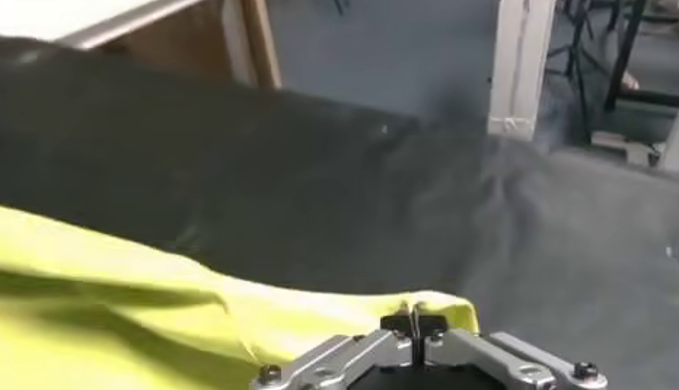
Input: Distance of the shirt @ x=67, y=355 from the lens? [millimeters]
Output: about 326 millimeters
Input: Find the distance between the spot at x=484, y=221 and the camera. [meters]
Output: about 0.397 meters
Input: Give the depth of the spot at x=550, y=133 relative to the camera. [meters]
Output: about 1.933 meters
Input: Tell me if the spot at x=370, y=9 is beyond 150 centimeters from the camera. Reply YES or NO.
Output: YES
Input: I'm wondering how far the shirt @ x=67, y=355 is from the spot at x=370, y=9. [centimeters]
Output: about 327.1 centimeters
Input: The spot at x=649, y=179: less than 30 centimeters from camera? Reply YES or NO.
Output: NO
